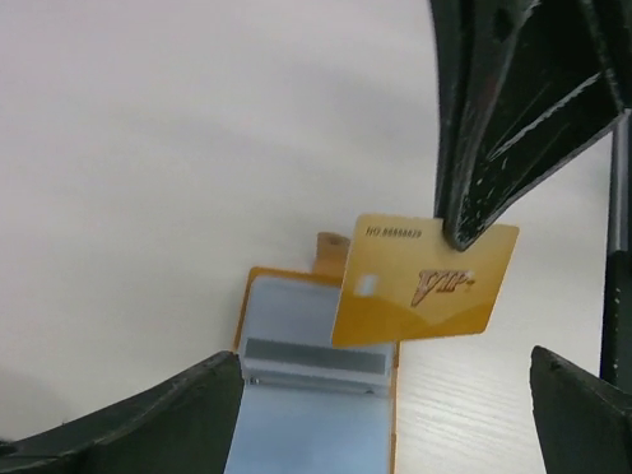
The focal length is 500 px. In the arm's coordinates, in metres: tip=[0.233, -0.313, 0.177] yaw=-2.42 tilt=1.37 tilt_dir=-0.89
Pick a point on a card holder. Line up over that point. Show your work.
Card holder: pixel (312, 456)
Spot straight below the gripper: (335, 457)
Gap right in the image ≈ -0.013 m
Gap up in the image ≈ 0.000 m
Image right, in the arm's axes = (cos(yaw), sin(yaw)) = (cos(-2.42), sin(-2.42)) = (-0.751, -0.661)
Image up, in the arm's axes = (-sin(yaw), cos(yaw)) = (0.661, -0.751)
Move = gap right × image right + gap up × image up = -0.013 × (-0.751, -0.661) + 0.000 × (0.661, -0.751) = (0.010, 0.009) m
Goal = tip + move = (0.233, -0.313) + (0.010, 0.009) = (0.243, -0.304) m
Length of the move = √(0.010² + 0.009²) = 0.013 m
Lined up before moving (within 0.02 m)? 0.013 < 0.02, so yes
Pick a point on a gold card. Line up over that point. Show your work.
Gold card: pixel (408, 286)
Spot straight below the gripper: (335, 457)
Gap right in the image ≈ 0.016 m
Gap up in the image ≈ 0.046 m
Image right, in the arm's axes = (cos(yaw), sin(yaw)) = (cos(-2.42), sin(-2.42)) = (-0.751, -0.661)
Image up, in the arm's axes = (-sin(yaw), cos(yaw)) = (0.661, -0.751)
Move = gap right × image right + gap up × image up = 0.016 × (-0.751, -0.661) + 0.046 × (0.661, -0.751) = (0.018, -0.045) m
Goal = tip + move = (0.233, -0.313) + (0.018, -0.045) = (0.251, -0.358) m
Length of the move = √(0.018² + (-0.045)²) = 0.048 m
Lined up before moving (within 0.02 m)? 0.048 ≥ 0.02, so no
